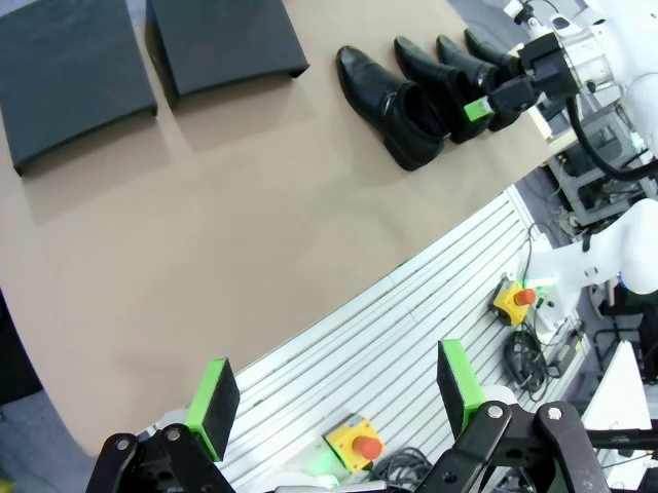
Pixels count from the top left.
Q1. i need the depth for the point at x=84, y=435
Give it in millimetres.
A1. 353mm.

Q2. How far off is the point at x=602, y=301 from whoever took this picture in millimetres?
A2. 2268mm.

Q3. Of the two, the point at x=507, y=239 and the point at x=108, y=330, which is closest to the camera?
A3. The point at x=108, y=330.

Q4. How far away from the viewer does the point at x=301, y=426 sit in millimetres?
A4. 600mm.

